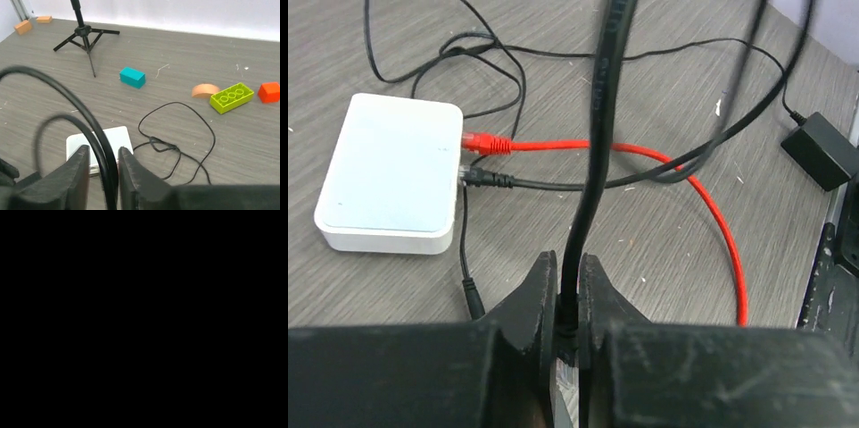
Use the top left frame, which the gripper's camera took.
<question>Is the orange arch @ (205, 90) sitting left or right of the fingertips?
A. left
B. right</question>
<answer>B</answer>
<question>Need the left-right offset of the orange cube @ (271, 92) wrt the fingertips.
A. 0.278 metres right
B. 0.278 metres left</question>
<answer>A</answer>
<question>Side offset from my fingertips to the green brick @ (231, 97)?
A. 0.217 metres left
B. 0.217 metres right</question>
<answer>B</answer>
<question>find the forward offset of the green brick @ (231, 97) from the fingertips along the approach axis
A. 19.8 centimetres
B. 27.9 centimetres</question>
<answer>A</answer>
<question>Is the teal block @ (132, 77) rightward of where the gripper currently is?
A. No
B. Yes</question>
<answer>B</answer>
